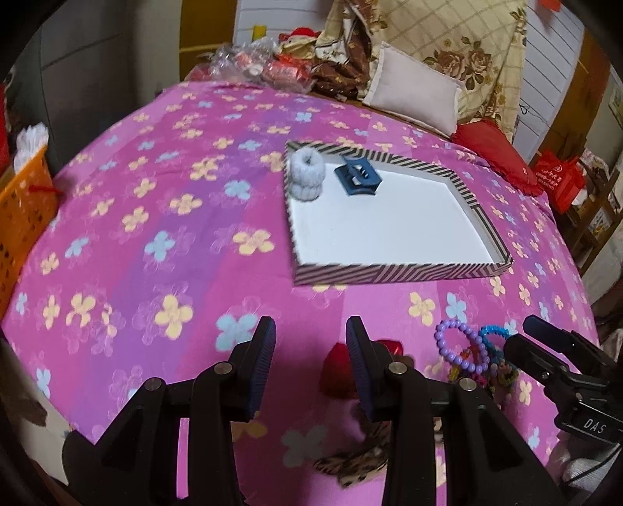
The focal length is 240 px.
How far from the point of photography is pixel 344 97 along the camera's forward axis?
2.446 ft

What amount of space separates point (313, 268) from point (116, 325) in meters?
0.203

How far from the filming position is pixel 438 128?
0.743m

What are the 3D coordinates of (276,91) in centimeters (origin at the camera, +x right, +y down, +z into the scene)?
(-11.2, -53.7, 61.2)

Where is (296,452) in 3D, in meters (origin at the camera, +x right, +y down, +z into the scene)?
(-0.012, 0.149, 0.144)

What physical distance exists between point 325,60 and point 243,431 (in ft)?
3.446

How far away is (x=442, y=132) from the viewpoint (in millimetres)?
749

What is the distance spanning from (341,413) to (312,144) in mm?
347

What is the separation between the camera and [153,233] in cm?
23.8

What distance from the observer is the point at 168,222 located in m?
0.250

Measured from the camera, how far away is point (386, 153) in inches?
14.24

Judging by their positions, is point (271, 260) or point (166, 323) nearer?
point (166, 323)

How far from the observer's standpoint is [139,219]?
0.244m

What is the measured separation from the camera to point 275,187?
0.315 meters

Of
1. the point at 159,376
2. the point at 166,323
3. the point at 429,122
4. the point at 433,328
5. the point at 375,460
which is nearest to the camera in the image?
the point at 375,460

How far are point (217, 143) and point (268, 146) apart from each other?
9.6cm

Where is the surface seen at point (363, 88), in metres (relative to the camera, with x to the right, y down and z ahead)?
(0.198, -0.674, 0.742)

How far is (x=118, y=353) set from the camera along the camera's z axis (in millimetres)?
155

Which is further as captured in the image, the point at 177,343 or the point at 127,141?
the point at 127,141

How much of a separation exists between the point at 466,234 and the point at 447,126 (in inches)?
27.56

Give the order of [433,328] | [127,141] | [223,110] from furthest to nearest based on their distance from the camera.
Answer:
[223,110]
[127,141]
[433,328]

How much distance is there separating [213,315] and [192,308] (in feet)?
0.071

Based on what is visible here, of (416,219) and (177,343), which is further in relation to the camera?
(416,219)
